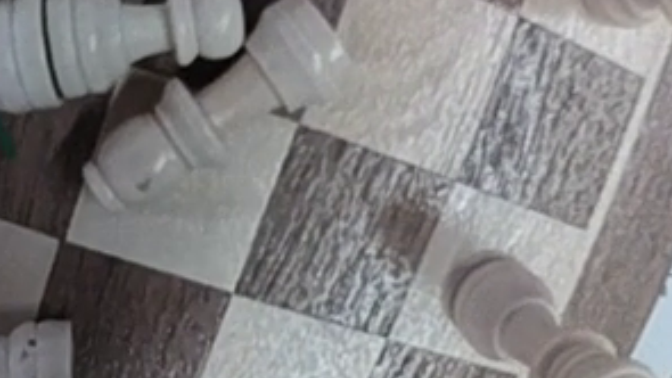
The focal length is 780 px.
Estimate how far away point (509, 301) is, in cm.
12.3
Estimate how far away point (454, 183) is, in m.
0.130
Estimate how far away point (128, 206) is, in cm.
12.4
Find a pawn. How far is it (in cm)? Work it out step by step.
Position in the image: (292, 64)
Opposite edges: (101, 201), (332, 28)
Span in pixels = √((332 − 101)² + (201 − 28)²) = 289 px
True span ≈ 4.2 cm
Distance = focal length × true span / span in pixels = 780 × 4.2 / 289 = 11.3 cm
